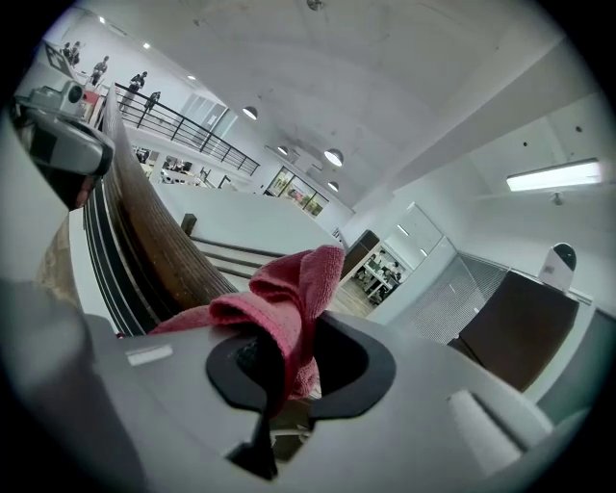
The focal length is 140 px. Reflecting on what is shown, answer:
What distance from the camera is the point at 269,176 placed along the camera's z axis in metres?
7.245

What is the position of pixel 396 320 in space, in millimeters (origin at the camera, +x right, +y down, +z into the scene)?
(1626, 1443, 2232)

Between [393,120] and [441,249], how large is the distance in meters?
2.561

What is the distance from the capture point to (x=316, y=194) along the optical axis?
277.12 inches

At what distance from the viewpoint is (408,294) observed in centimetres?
221.6

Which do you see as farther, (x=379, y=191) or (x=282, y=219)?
(x=379, y=191)

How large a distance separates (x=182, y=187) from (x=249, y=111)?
9.723 ft

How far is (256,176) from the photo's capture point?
7.305 m

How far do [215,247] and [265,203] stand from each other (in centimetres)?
89.2

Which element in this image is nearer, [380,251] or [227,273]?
[227,273]

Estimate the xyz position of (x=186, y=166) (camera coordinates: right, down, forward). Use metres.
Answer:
(-7.422, -4.622, 6.876)

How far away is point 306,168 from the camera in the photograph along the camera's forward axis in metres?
5.434

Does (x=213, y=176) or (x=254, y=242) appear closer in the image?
(x=254, y=242)

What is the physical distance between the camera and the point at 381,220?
2156 mm

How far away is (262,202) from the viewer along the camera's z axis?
1526mm

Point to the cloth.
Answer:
[289, 294]

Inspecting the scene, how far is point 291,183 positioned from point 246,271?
6.533m

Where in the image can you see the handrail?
(145, 225)

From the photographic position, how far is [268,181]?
7.282m
